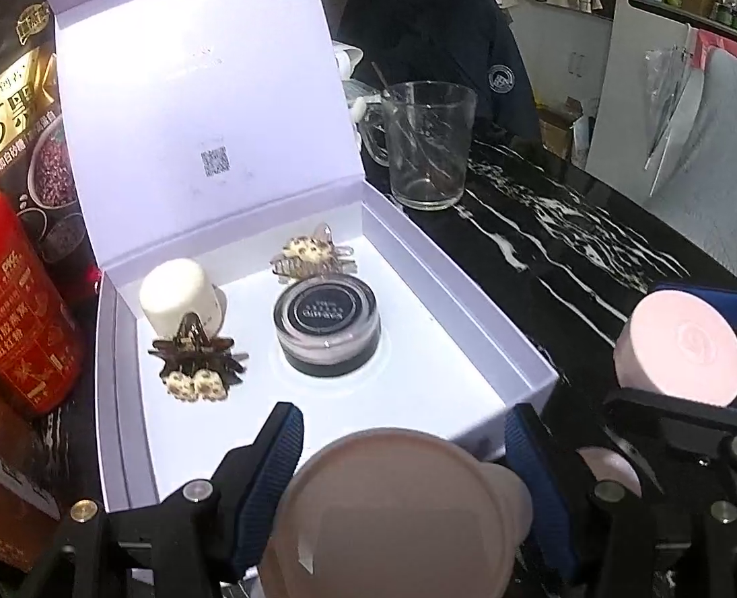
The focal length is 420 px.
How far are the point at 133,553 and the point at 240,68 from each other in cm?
31.2

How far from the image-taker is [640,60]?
1239mm

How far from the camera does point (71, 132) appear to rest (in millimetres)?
234

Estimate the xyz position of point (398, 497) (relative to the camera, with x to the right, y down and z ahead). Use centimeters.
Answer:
(0.6, 4.6, 8.8)

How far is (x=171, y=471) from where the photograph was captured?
212 millimetres

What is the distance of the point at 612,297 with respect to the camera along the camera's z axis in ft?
0.964

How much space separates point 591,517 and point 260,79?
0.327m

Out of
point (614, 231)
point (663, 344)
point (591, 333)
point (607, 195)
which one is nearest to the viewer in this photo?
point (663, 344)

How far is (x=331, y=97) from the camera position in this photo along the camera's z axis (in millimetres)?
300

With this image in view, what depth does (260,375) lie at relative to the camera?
261 millimetres

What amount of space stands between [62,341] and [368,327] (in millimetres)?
229

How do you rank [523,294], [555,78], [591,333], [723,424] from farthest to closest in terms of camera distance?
[555,78] → [523,294] → [591,333] → [723,424]

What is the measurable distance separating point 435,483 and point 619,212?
1.365ft

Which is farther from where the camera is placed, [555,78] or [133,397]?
[555,78]

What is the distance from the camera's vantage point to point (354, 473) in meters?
0.093

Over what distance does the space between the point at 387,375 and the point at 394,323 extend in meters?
0.044

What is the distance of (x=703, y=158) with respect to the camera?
2.253 feet

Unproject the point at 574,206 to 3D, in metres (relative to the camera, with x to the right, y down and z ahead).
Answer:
(0.217, -0.100, 0.392)

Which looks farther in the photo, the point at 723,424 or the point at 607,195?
the point at 607,195

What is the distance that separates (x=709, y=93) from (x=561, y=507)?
106.5cm

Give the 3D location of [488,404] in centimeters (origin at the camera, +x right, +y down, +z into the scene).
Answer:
(7.2, 6.4, 23.7)

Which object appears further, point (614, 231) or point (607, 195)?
point (607, 195)

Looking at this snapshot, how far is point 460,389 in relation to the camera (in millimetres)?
247
